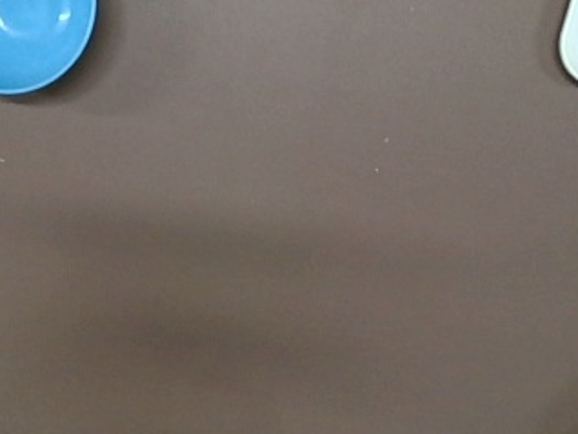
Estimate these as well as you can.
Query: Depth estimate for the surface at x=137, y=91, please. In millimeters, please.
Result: 555 millimeters
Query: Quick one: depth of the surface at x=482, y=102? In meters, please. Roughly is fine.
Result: 0.57 meters
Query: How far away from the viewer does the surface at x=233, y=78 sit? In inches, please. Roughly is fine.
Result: 22 inches
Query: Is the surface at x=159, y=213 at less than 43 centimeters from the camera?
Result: no
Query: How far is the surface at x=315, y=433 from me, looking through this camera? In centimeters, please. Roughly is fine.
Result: 62 centimeters
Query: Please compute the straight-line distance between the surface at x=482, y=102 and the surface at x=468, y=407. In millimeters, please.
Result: 260 millimeters
